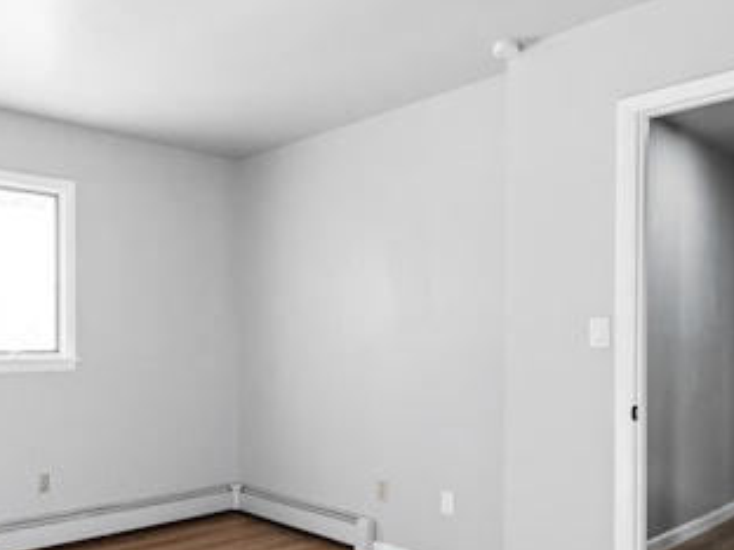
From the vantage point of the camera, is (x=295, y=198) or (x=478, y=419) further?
(x=295, y=198)

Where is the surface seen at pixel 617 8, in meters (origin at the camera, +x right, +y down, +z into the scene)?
(0.92, -1.01, 3.10)

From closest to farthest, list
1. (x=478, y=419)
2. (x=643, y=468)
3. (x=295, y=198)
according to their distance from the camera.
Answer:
(x=643, y=468), (x=478, y=419), (x=295, y=198)

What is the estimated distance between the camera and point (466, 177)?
381 cm

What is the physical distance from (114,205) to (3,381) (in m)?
1.33

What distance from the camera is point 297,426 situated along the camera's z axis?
4.56 metres

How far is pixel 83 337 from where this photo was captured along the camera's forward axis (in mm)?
4066

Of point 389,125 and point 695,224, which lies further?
point 695,224

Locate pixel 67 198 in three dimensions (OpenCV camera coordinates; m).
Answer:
(-1.83, -0.48, 4.06)

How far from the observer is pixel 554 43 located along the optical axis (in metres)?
3.29

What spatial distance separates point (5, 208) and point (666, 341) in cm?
409

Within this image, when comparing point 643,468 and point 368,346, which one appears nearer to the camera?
point 643,468

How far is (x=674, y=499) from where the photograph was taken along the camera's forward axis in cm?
474

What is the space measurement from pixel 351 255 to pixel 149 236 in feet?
4.43

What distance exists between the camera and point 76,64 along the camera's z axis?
127 inches

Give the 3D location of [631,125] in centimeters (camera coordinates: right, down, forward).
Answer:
(97, -56, 306)

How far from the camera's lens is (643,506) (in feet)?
9.66

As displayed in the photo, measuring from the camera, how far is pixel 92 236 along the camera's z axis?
13.7ft

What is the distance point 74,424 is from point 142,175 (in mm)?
1690

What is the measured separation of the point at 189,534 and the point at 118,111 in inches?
104

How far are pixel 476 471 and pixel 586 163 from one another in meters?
1.55

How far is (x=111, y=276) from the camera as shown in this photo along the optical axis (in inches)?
168

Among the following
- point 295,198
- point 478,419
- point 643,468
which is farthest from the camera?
point 295,198
